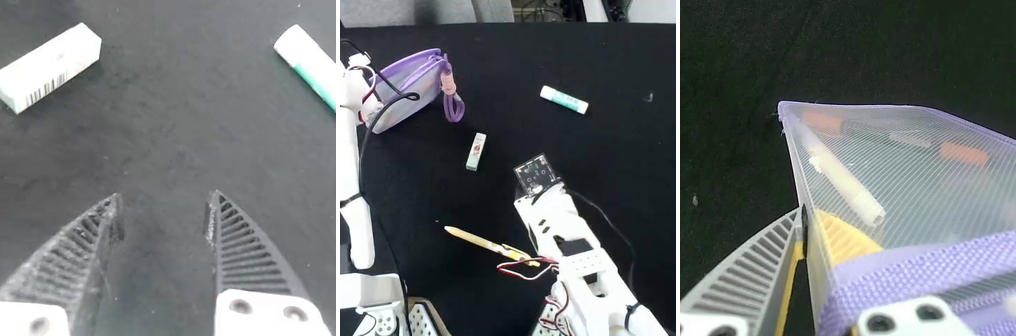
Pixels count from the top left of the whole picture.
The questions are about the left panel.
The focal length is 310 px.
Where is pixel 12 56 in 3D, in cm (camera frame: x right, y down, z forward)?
(-8.6, -6.1, 17.3)

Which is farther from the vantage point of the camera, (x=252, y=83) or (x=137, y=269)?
(x=252, y=83)

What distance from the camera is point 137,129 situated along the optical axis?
17.3cm

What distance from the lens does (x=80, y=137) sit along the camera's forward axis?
6.43 inches

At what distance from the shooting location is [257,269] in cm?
9.2

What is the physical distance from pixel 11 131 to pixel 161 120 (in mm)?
78

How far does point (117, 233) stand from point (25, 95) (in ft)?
0.277

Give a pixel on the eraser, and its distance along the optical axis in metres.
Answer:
(47,68), 0.158 metres

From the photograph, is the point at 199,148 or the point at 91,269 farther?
the point at 199,148

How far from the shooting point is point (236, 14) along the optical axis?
9.23 inches

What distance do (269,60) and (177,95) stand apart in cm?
7.9

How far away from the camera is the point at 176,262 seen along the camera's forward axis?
149 millimetres

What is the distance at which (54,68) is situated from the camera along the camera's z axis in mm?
160

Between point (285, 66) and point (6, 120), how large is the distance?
0.599 feet

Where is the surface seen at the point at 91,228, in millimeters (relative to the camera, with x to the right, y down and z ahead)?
(-27, 22, 112)

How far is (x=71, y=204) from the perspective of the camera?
0.485ft

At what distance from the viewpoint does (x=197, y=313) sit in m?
0.143

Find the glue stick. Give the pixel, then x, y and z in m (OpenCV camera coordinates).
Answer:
[326,77], at (0.105, -0.059, 0.212)

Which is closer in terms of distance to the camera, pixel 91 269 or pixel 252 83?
pixel 91 269
